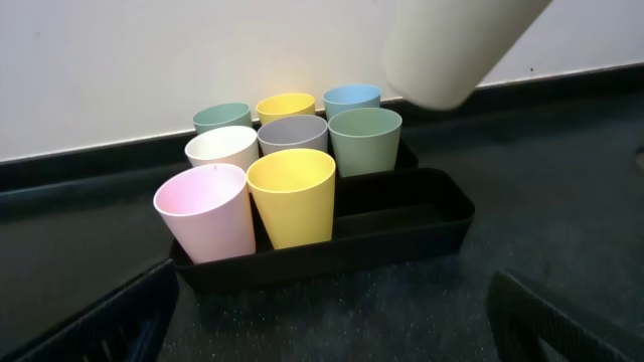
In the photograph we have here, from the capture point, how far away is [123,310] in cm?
7.3

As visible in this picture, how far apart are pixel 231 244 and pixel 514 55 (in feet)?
1.815

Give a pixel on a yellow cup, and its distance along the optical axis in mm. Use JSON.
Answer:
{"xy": [293, 196], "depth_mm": 251}

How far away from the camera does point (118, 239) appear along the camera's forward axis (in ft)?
1.256

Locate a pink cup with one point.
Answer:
(206, 210)

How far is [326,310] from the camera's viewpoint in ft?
0.867

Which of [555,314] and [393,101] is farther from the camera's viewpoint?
[393,101]

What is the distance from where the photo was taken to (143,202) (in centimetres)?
45.0

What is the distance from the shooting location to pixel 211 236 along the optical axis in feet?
0.848

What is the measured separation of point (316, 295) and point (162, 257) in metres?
0.177

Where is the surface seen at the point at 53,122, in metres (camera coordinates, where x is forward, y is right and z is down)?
(0.511, -0.413, -0.095)

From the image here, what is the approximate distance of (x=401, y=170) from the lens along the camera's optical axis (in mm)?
346

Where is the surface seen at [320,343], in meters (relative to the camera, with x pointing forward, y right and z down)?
(0.240, 0.004, 0.120)

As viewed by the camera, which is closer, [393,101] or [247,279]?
[247,279]

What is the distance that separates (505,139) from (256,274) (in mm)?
406

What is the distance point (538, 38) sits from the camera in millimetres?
531

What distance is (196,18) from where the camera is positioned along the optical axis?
463mm

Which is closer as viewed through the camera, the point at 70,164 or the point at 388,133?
the point at 388,133

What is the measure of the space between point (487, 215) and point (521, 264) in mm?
69
